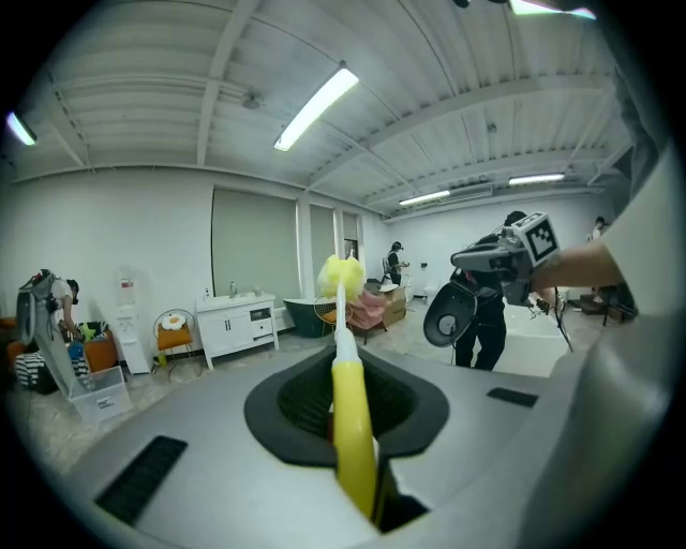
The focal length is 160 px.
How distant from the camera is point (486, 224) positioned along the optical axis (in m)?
3.246

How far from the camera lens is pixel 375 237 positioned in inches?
187.88

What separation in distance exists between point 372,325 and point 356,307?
1.302 feet

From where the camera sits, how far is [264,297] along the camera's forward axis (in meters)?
2.106

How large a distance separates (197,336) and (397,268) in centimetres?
427.7

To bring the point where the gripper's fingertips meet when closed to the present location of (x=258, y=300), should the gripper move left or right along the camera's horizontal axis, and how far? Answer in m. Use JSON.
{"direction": "left", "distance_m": 1.112}

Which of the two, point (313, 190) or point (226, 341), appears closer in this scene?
point (226, 341)

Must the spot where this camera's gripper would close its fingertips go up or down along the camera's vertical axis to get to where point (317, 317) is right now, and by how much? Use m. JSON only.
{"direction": "down", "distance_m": 0.708}

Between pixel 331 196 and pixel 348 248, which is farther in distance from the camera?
pixel 348 248

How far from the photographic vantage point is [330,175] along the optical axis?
8.343ft

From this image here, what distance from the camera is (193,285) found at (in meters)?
1.801

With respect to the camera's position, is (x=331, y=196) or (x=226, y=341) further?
(x=331, y=196)

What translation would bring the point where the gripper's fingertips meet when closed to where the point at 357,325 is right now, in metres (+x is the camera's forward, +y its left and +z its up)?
(2.243, -0.243, -0.810)

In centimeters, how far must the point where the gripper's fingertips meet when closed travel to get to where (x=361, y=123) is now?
239.7

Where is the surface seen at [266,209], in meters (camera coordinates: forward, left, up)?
(2.696, 1.357, 1.074)

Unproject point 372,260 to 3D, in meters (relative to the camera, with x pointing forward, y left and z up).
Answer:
(4.622, -0.917, 0.247)

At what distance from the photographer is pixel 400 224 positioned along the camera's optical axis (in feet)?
16.349

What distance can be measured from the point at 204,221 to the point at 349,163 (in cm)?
237.2

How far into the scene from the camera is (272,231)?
2796 mm

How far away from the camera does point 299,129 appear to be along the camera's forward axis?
1.291m

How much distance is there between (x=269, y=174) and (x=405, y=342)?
3478 mm

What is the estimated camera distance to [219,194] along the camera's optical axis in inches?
82.74

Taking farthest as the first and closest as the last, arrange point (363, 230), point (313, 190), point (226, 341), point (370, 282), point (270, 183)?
point (363, 230)
point (370, 282)
point (313, 190)
point (270, 183)
point (226, 341)

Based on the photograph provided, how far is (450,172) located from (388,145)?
152.7cm

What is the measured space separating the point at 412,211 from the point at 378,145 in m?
3.188

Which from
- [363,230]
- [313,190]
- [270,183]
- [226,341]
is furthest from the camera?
[363,230]

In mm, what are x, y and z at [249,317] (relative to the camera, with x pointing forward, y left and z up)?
(1905, 1202, -651)
